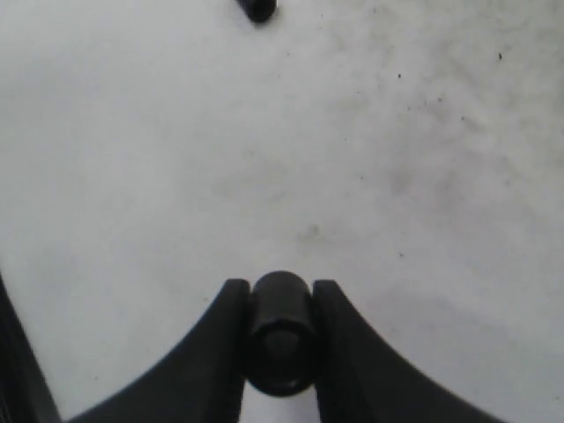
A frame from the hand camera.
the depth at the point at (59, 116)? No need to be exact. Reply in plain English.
From where the picture was taken, the point at (59, 116) is about 0.24 metres away.
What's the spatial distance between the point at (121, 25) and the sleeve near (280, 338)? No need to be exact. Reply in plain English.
The sleeve near (280, 338) lies at a distance from the point at (121, 25) of about 0.24 metres.
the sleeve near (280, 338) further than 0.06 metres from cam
Yes
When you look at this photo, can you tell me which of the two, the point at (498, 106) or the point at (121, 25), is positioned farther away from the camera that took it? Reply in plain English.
Depth comparison of the point at (498, 106) and the point at (121, 25): the farther is the point at (121, 25).
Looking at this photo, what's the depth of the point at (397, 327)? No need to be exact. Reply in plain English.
In this image, the depth of the point at (397, 327) is roughly 0.17 metres.
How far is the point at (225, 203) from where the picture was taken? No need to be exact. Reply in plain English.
The camera depth at the point at (225, 203) is 0.20 metres.
